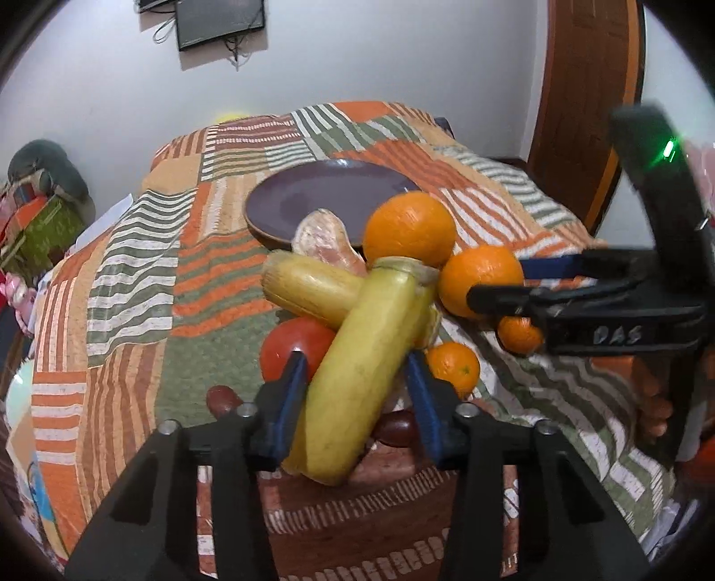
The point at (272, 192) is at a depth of 295 mm.
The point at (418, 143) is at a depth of 452 mm.
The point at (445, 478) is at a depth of 106 mm.
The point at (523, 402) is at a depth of 135 mm.
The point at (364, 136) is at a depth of 455 mm.
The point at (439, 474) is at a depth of 108 mm.
